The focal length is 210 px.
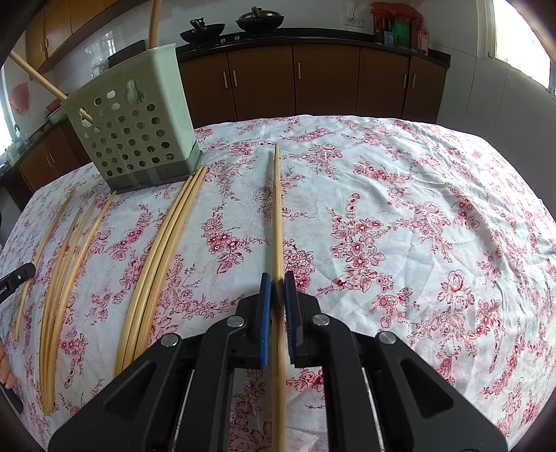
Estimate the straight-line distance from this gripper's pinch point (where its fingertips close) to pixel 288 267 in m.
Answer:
0.013

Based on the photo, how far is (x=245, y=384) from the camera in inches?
3.52

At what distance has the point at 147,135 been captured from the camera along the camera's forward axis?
0.164 meters

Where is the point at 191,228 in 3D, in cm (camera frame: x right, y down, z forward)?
(-6.9, 0.2, 16.3)

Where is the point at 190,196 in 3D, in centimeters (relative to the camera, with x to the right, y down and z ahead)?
(-7.8, -2.6, 18.2)

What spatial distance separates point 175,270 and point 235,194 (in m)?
0.085

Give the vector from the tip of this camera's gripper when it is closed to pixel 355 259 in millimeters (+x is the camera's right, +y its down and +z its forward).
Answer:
(51, -14, 6)

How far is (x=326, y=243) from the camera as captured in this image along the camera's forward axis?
145mm

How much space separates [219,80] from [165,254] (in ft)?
4.110

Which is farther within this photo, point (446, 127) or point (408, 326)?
point (446, 127)

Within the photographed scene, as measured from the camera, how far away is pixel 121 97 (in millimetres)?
125

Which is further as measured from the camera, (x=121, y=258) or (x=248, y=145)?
(x=248, y=145)

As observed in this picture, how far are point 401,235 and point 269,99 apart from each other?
126.5 cm

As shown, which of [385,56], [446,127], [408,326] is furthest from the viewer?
[446,127]

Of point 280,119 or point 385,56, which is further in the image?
point 385,56

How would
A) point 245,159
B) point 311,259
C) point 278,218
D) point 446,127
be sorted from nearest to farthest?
1. point 311,259
2. point 278,218
3. point 245,159
4. point 446,127

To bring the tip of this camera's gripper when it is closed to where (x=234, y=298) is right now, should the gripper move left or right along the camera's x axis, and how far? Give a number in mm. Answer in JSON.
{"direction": "left", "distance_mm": 28}

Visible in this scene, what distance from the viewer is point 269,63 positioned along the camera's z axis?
96.0 cm

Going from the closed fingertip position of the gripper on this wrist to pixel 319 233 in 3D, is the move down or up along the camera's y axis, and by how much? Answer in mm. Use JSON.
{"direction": "up", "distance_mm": 31}

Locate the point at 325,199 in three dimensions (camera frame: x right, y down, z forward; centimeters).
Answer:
(4.0, -2.2, 17.6)

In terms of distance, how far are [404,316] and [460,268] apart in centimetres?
6.9

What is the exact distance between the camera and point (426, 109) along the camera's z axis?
1.130 meters

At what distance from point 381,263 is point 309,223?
6.0cm

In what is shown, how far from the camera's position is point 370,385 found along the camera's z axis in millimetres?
53

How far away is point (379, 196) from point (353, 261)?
76mm

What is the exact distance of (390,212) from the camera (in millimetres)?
161

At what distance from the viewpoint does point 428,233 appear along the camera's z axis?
0.143m
